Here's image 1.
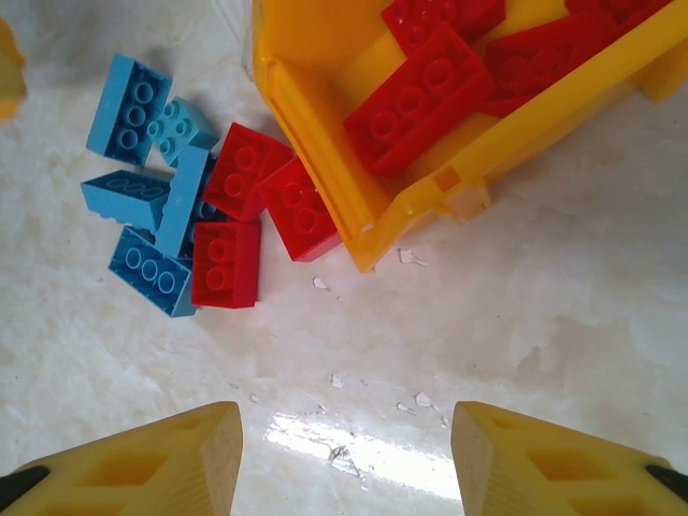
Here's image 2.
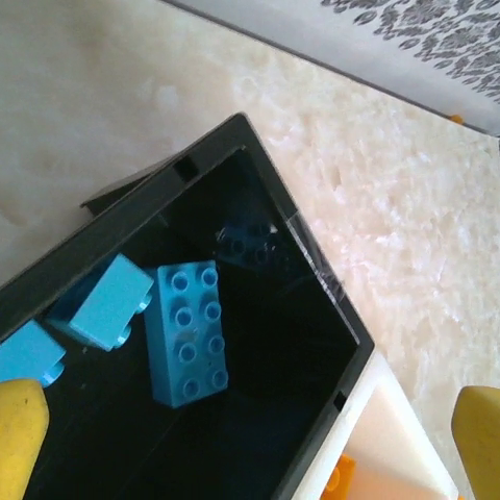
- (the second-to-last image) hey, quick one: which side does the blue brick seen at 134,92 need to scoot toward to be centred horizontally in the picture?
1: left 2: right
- 2
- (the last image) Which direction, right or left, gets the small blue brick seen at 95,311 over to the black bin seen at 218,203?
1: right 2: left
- 1
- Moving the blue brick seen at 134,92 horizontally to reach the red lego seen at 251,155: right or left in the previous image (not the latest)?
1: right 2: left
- 1
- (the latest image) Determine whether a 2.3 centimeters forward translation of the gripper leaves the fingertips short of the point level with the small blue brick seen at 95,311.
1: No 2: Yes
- 2
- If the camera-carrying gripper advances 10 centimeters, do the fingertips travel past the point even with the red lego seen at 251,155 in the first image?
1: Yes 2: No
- 2
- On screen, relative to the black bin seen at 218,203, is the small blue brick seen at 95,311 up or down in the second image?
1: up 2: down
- 2
